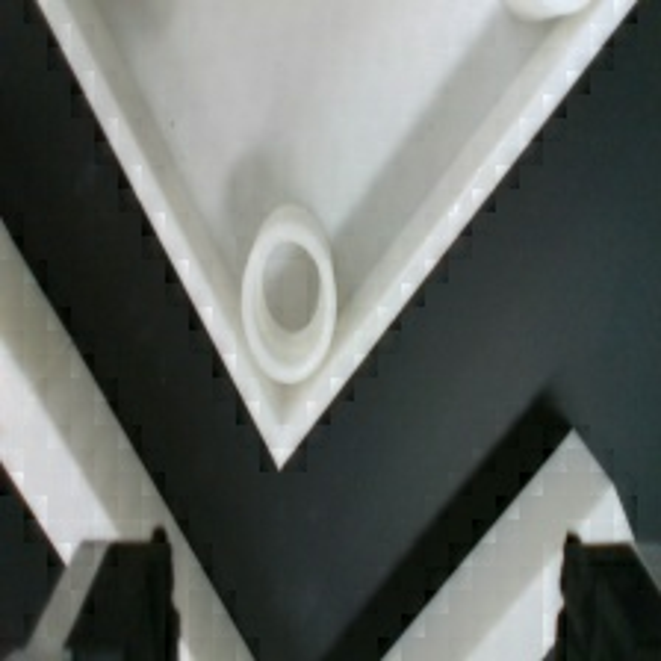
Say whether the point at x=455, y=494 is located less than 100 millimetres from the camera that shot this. no
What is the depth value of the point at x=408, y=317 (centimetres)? ~18.8 centimetres
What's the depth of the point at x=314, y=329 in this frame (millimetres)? ~163 millimetres
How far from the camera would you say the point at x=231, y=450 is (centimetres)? ~19.4 centimetres
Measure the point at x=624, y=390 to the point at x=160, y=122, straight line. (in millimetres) ~198 millimetres
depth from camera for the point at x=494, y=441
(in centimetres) ~20.1 centimetres
